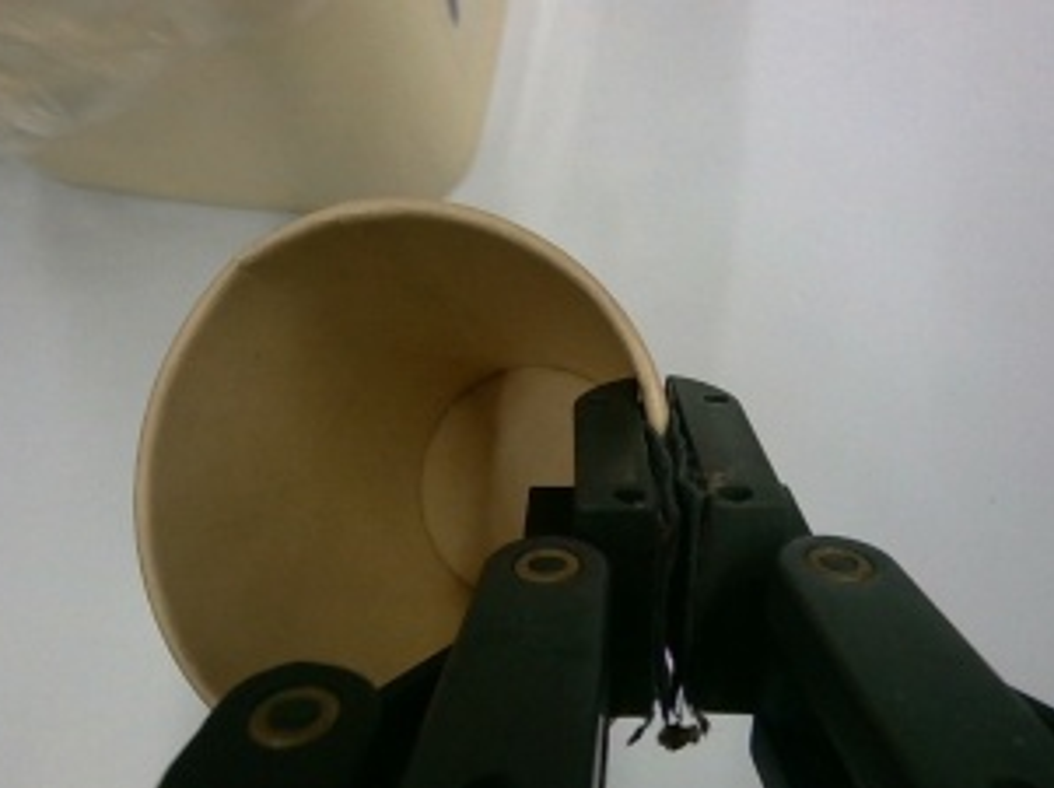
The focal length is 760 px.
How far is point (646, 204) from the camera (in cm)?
21.0
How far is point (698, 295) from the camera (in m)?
0.205
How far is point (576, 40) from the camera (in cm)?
21.8
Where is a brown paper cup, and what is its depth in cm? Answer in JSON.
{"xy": [393, 344], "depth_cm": 16.2}
